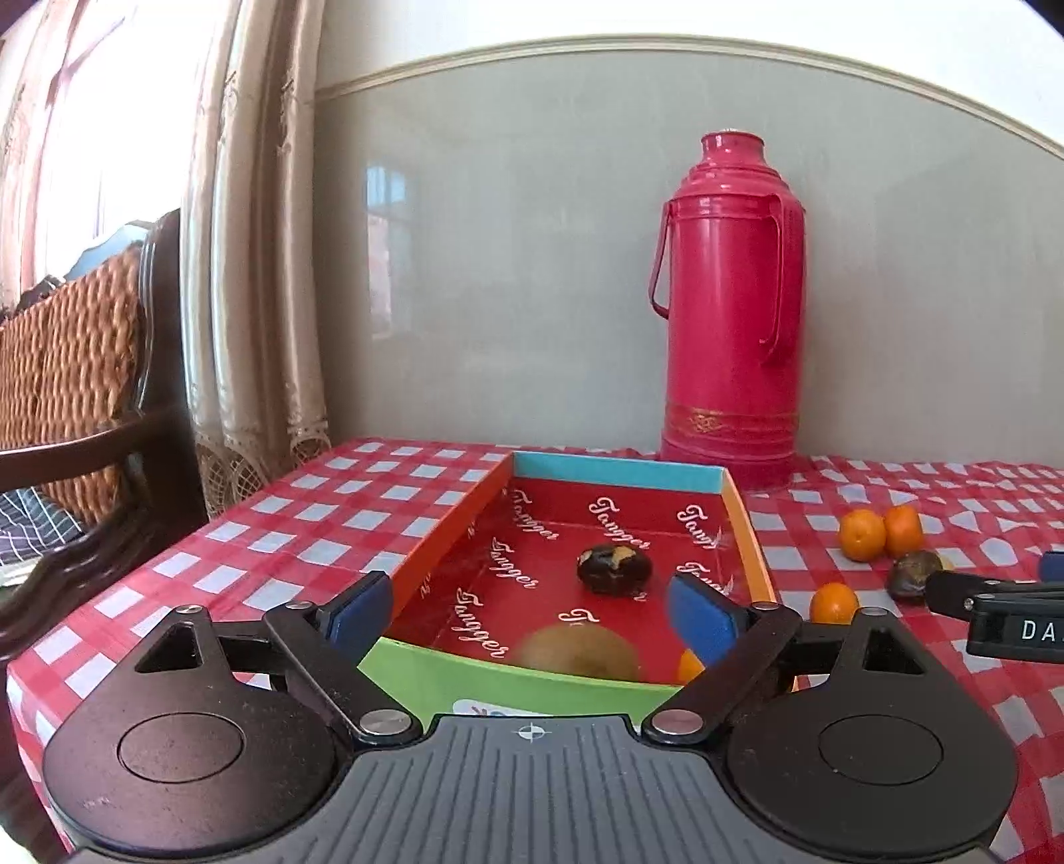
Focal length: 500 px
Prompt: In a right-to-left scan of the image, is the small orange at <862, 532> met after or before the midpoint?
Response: before

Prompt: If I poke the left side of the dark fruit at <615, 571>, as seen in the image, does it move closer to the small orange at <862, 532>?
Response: yes

